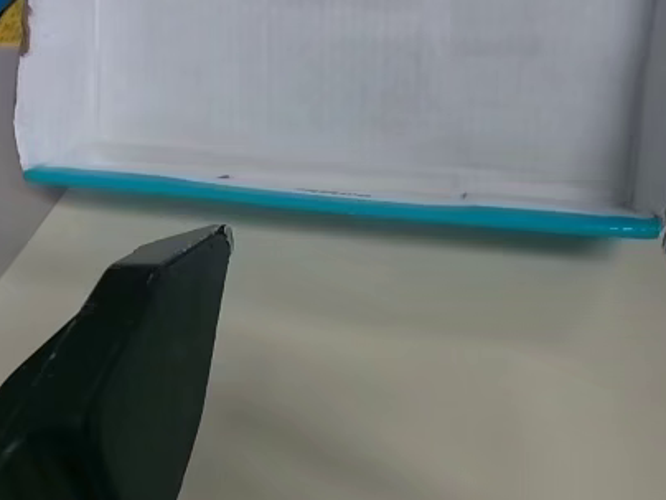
[request] Identify whichever of the surface at (196, 337) and the surface at (75, 108) lies farther from the camera.
[reply] The surface at (75, 108)
[request] how far away is the surface at (462, 190) from the camera in this shot
No need to be exact.
[reply] Approximately 0.25m
[request] Could you figure out which of the surface at (28, 129) and the surface at (477, 444) is farther away?
[reply] The surface at (28, 129)
[request] please estimate depth for the surface at (129, 129)
No need to be exact.
[reply] Approximately 0.28m
[request] How far away does the surface at (127, 53) sit from the point where this was shot? No need to be exact.
[reply] Approximately 0.27m
[request] What's the 3D distance the surface at (127, 53) to the surface at (28, 129)? No need to be exact.
[reply] Approximately 0.05m
